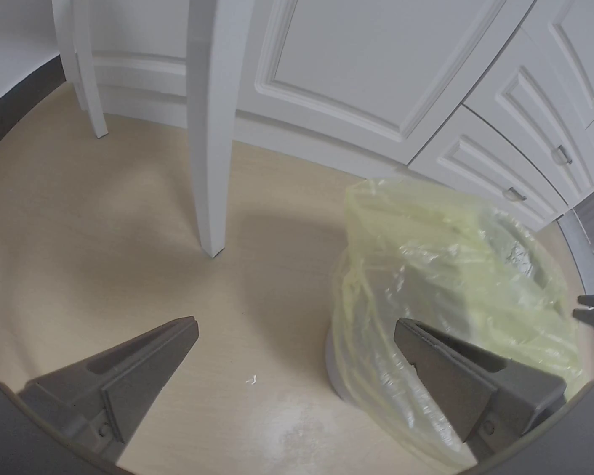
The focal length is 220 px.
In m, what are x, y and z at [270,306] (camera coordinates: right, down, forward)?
(-0.038, 0.098, 0.304)

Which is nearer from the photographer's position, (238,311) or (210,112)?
(210,112)

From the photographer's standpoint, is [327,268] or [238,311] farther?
[327,268]

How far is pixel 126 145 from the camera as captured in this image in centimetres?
34.2

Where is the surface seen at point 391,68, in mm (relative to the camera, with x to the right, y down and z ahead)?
(153, -266, 270)

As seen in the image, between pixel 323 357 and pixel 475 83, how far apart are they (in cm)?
51.4

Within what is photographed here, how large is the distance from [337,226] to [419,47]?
0.340m

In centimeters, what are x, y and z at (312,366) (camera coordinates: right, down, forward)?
(2.1, 17.9, 28.1)

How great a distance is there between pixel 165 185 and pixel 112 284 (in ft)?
0.604

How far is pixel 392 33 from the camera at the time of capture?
0.723 feet

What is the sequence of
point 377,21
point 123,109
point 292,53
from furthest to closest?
point 123,109 → point 292,53 → point 377,21

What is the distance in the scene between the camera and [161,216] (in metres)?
0.310

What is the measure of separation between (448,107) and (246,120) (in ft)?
1.275

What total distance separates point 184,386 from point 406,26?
0.570 m

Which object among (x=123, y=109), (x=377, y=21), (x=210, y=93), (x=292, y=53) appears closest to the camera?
(x=210, y=93)

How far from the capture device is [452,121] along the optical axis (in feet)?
1.083

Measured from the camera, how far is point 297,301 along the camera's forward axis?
12.60 inches

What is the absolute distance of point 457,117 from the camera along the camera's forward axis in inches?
12.63

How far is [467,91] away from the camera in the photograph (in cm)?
27.3

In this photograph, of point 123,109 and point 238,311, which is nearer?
point 238,311

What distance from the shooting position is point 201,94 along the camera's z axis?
107mm

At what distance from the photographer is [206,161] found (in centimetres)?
15.2

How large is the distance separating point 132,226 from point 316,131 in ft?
1.196
